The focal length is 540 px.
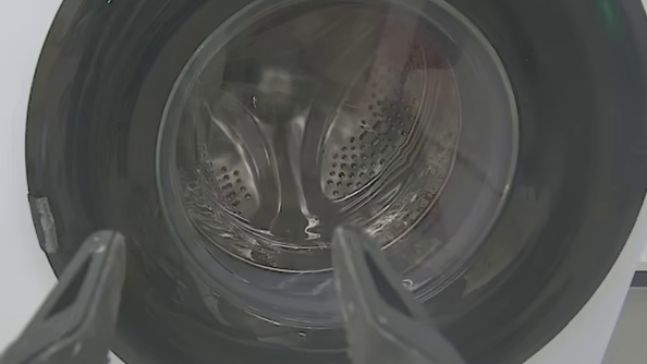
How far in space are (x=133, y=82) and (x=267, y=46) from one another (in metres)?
0.114

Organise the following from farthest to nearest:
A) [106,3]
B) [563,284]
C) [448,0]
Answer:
1. [563,284]
2. [448,0]
3. [106,3]

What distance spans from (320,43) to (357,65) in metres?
0.040

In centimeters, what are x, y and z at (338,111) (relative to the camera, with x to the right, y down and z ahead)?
(1.2, -6.2, 49.4)

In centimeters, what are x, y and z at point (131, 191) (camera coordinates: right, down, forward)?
(-15.8, 0.8, 42.5)

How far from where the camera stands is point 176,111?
17.13 inches

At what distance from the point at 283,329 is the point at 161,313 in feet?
0.387

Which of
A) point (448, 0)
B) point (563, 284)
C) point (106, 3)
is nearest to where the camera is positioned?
point (106, 3)

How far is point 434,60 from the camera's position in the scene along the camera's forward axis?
1.554 feet

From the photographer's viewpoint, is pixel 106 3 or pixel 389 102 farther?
pixel 389 102

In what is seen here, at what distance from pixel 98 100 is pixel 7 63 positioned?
77 millimetres

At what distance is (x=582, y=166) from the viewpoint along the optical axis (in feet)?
1.525

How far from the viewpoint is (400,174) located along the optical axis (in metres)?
0.532

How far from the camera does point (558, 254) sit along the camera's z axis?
49.1 centimetres

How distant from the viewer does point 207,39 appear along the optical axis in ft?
1.348

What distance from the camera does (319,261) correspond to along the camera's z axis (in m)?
0.548

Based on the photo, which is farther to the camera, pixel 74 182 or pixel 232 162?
pixel 232 162

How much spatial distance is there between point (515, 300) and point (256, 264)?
23.9 centimetres

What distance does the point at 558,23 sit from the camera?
419mm

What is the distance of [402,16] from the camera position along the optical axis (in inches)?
17.53

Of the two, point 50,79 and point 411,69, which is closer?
point 50,79

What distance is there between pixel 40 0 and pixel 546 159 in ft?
1.354

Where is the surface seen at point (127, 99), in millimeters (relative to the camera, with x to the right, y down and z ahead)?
(-148, -63, 395)
